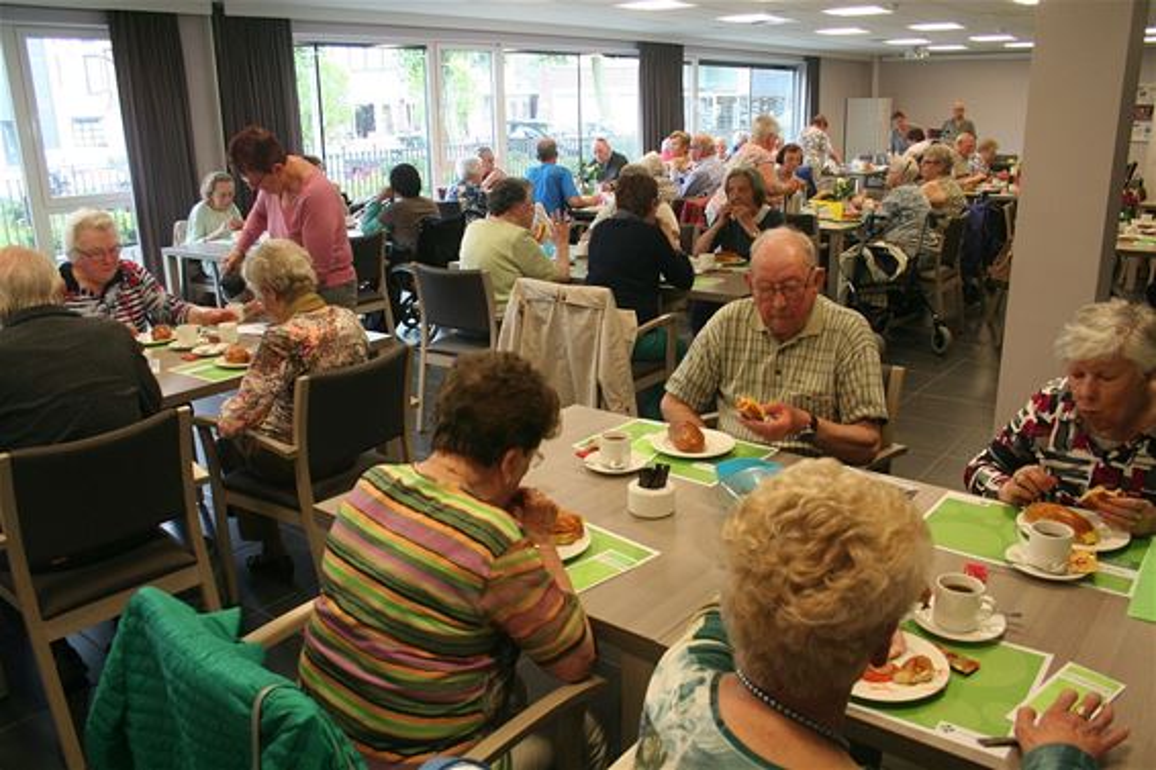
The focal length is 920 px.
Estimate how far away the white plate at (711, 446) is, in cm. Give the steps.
Edges: (651, 447), (737, 440)
Physical size ≈ 20.2 cm
Size in pixels = √((737 − 651)² + (447 − 440)²) = 86 px
Depth = focal length × physical size / size in pixels = 920 × 20.2 / 86 = 216.1 cm
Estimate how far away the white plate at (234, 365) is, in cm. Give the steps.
Edges: (213, 359), (250, 365)
Physical size ≈ 12.4 cm
Size in pixels = √((250 − 213)² + (365 − 359)²) = 37 px
Depth = focal length × physical size / size in pixels = 920 × 12.4 / 37 = 308.3 cm
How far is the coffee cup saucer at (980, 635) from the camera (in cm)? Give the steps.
Edges: (911, 621), (1007, 622)
Physical size ≈ 14.3 cm
Size in pixels = √((1007 − 911)² + (622 − 621)²) = 96 px
Depth = focal length × physical size / size in pixels = 920 × 14.3 / 96 = 137.0 cm
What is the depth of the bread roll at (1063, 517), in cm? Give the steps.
Edges: (1025, 507), (1098, 536)
Physical size ≈ 14.4 cm
Size in pixels = √((1098 − 1025)² + (536 − 507)²) = 79 px
Depth = focal length × physical size / size in pixels = 920 × 14.4 / 79 = 167.7 cm
